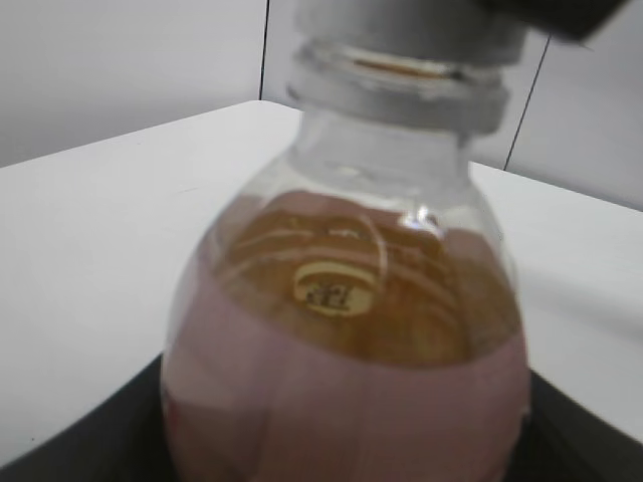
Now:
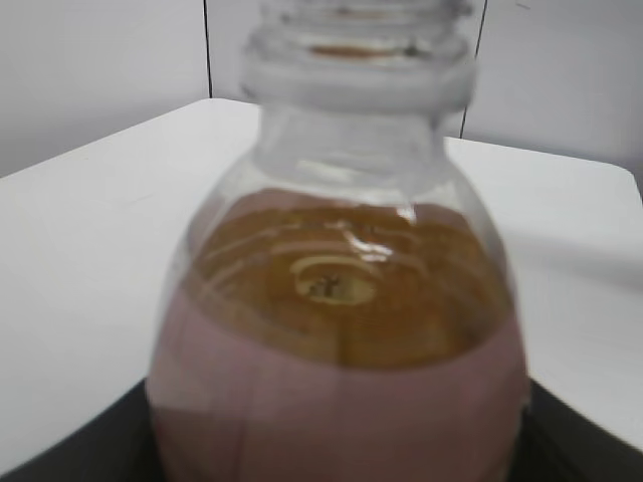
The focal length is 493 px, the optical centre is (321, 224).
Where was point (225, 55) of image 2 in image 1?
[278, 60]
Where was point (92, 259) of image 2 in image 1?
[136, 241]
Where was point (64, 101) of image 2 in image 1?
[122, 87]
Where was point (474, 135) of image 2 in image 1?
[516, 168]
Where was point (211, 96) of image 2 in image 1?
[260, 98]
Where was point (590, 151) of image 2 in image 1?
[631, 198]
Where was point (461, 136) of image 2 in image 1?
[504, 168]
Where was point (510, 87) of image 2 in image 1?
[558, 126]
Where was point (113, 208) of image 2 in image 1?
[158, 195]
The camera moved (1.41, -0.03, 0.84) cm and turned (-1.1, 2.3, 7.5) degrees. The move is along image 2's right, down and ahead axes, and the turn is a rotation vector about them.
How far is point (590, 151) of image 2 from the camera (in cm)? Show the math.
In image 1: (631, 198)
Lens distortion: small
Without the rotation = (631, 198) rotated by (1.1, -2.3, -7.5) degrees = (598, 151)
Disparity in x = 598 - 590 = 8 px, too small to triangulate
Depth by eye ≈ 60.7 cm
